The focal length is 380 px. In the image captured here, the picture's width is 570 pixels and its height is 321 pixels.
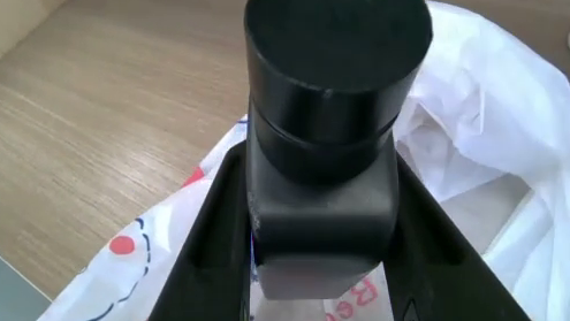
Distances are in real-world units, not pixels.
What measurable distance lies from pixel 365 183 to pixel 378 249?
16 millimetres

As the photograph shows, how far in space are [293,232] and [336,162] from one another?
2.0 centimetres

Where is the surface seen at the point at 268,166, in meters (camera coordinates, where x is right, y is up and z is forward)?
(-0.004, -0.001, 0.080)

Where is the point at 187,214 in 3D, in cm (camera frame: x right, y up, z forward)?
(-4.9, -2.7, 18.4)

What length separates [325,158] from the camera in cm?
6.8

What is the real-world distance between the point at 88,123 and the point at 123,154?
0.066m

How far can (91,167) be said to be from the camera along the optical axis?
13.24 inches

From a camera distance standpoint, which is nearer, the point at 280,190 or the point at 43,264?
the point at 280,190

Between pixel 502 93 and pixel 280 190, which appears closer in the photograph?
pixel 280 190

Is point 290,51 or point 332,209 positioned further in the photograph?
point 332,209

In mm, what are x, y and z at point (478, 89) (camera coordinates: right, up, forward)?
(116, 43, 230)

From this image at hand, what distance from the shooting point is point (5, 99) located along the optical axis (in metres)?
0.411

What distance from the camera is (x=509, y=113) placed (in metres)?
0.228

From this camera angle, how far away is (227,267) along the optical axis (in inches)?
3.12

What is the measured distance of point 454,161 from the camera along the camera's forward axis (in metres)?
0.269

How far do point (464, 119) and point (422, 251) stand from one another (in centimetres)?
20.0

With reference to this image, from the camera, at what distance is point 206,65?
38.6 cm

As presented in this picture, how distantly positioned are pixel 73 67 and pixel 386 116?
452 millimetres

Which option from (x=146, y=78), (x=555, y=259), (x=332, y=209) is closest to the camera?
(x=332, y=209)

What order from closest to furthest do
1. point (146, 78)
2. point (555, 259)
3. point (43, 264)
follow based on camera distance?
point (555, 259)
point (43, 264)
point (146, 78)

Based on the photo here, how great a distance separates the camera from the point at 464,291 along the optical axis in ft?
0.239

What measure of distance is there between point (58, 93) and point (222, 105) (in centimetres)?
19.6

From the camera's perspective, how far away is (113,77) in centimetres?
39.8
